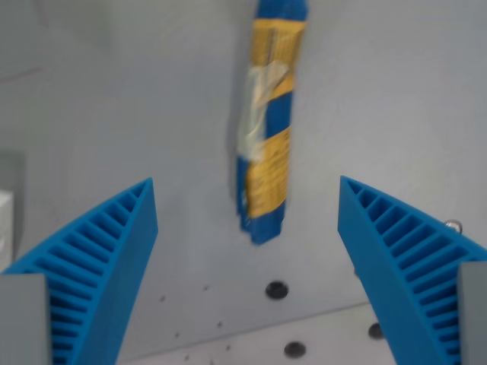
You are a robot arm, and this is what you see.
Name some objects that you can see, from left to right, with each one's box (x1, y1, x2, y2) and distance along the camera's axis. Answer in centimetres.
- white plastic object: [0, 190, 14, 272], 32.2 cm
- blue and yellow packet: [237, 0, 307, 245], 28.0 cm
- metal ring: [445, 219, 463, 234], 34.4 cm

